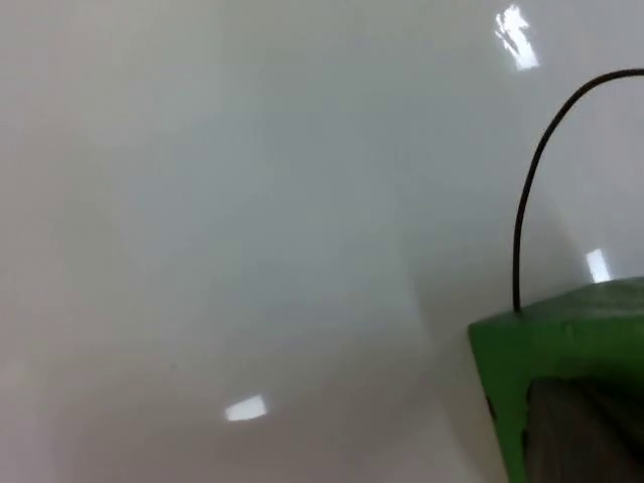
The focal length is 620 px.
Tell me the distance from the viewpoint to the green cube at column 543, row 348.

12.6 centimetres.

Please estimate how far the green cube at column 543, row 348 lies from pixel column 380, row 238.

4.7 centimetres.

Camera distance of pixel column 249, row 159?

14.3 centimetres.

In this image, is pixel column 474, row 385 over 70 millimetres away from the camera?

Yes.

